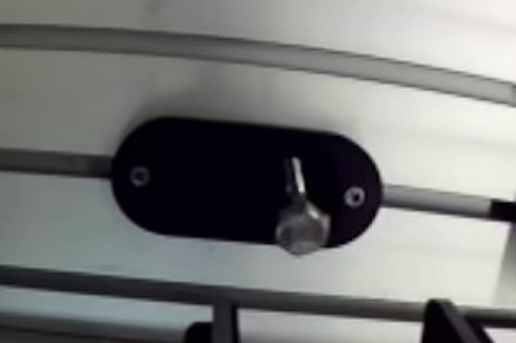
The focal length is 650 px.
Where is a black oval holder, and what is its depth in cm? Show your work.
Pixel: (200, 169)
Endpoints: (111, 171), (381, 195)
Apparent size = sqrt((381 - 111)^2 + (195 - 171)^2) = 271 px
True size: about 10.4 cm
Distance = focal length * true size / apparent size = 650 * 10.4 / 271 = 24.9 cm
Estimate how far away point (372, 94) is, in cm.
23.9
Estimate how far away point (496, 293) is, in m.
0.268
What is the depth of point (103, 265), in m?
0.260
